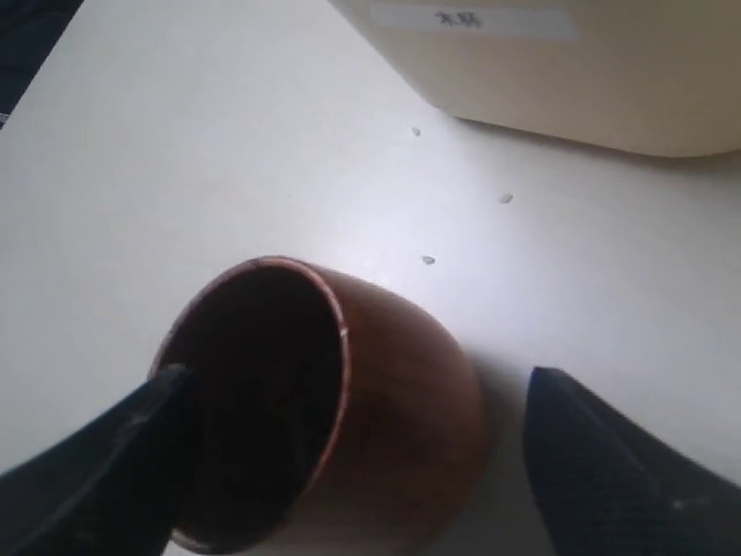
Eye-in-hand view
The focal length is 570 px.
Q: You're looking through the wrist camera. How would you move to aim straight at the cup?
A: left 0.4 cm, down 0.2 cm
